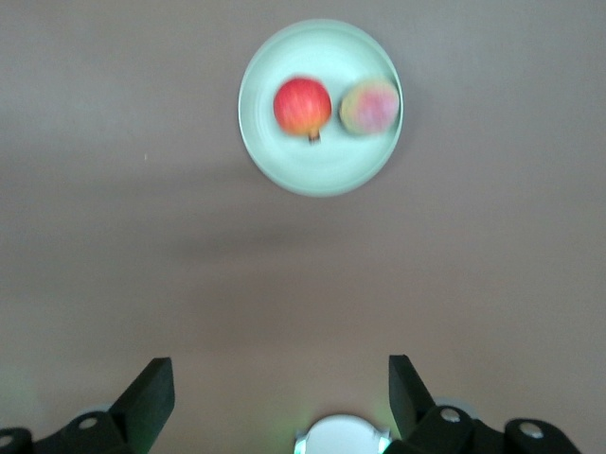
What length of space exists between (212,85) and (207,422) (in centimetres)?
62.9

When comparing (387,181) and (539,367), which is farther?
(539,367)

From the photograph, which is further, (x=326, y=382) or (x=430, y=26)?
(x=326, y=382)

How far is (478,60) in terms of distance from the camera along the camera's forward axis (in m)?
0.483

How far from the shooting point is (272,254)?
1.960ft

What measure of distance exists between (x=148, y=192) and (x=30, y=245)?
0.812 feet

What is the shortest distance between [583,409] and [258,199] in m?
0.675

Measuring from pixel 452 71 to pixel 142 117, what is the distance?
0.447 m

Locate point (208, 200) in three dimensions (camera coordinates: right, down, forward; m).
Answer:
(-0.152, -0.043, 0.577)

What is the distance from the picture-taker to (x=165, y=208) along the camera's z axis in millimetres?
588

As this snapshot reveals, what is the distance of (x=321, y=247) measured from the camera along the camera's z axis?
1.925 ft

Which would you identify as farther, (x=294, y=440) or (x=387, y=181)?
(x=294, y=440)

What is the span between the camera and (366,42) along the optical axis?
48.1 cm

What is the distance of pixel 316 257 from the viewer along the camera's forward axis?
23.34 inches

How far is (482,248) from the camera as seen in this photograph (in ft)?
1.852

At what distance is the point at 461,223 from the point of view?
1.821 ft

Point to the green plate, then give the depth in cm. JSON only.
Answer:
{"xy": [313, 58], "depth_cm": 49.6}

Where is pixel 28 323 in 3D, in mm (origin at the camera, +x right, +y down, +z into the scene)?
(-522, 181, 685)
